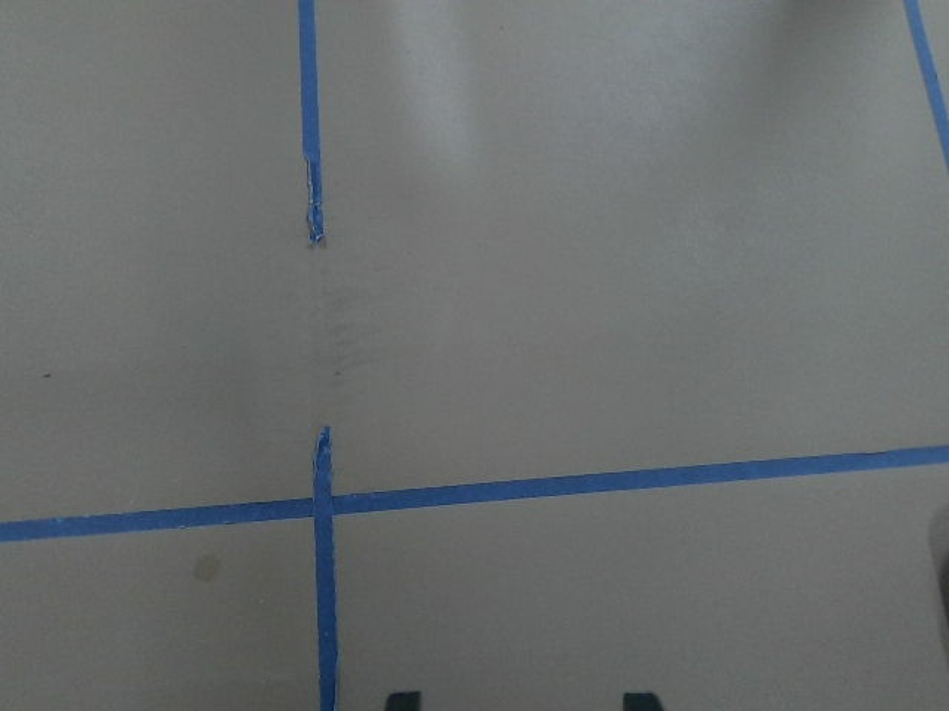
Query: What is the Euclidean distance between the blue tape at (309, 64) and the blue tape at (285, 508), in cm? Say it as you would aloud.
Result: twenty-seven centimetres
